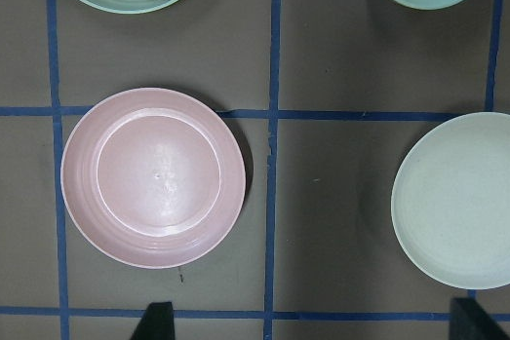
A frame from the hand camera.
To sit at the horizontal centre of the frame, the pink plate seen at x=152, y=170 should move right.
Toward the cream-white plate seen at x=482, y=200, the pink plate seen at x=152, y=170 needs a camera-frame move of 37.5 centimetres right, 3.5 centimetres down and 0.3 centimetres forward.
